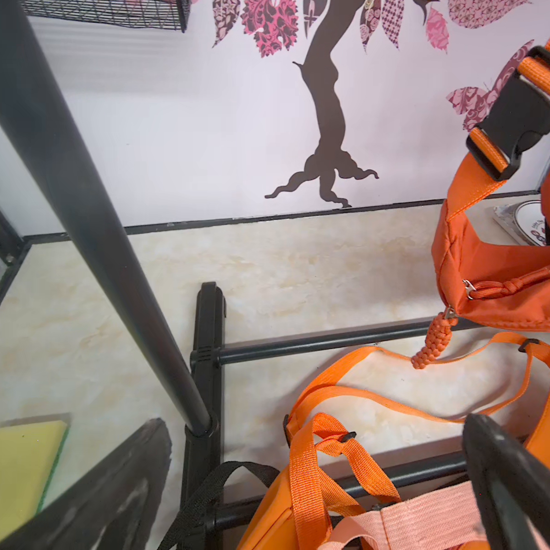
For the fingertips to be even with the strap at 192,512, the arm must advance 9.2 centimeters.
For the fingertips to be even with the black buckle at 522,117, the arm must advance 14.2 centimeters.
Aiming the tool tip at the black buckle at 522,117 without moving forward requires 12.7 centimeters right and 7.8 centimeters up.
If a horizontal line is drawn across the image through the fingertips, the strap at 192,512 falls below it.
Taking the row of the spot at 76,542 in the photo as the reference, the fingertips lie above it.
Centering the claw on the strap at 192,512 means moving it 11.0 centimeters left and 22.7 centimeters down.
